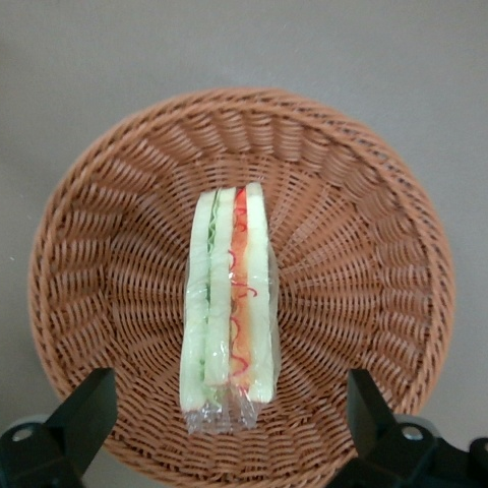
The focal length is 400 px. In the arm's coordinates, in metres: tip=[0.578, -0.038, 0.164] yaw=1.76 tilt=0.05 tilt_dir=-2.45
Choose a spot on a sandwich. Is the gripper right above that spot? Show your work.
Sandwich: pixel (229, 306)
Spot straight below the gripper: (242, 335)
Gap right in the picture: about -0.009 m
Gap up in the picture: about 0.014 m
Picture right, in the arm's axes = (cos(yaw), sin(yaw)) = (cos(1.76), sin(1.76)) = (-0.188, 0.982)
Picture up, in the arm's axes = (-sin(yaw), cos(yaw)) = (-0.982, -0.188)
Move = gap right * picture right + gap up * picture up = -0.009 * (-0.188, 0.982) + 0.014 * (-0.982, -0.188) = (-0.012, -0.011) m
Goal = tip + move = (0.578, -0.038) + (-0.012, -0.011) = (0.566, -0.049) m
Length of the move = sqrt((-0.012)^2 + (-0.011)^2) = 0.016 m
Lined up (within 0.02 m)? 0.016 < 0.02, so yes
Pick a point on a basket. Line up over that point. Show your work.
Basket: pixel (372, 202)
Spot straight below the gripper: (242, 335)
Gap right in the picture: about 0.088 m
Gap up in the picture: about 0.070 m
Picture right, in the arm's axes = (cos(yaw), sin(yaw)) = (cos(1.76), sin(1.76)) = (-0.188, 0.982)
Picture up, in the arm's axes = (-sin(yaw), cos(yaw)) = (-0.982, -0.188)
Move = gap right * picture right + gap up * picture up = 0.088 * (-0.188, 0.982) + 0.070 * (-0.982, -0.188) = (-0.085, 0.073) m
Goal = tip + move = (0.578, -0.038) + (-0.085, 0.073) = (0.493, 0.035) m
Length of the move = sqrt((-0.085)^2 + 0.073^2) = 0.112 m
Already lined up (within 0.02 m)? 0.112 >= 0.02, so no
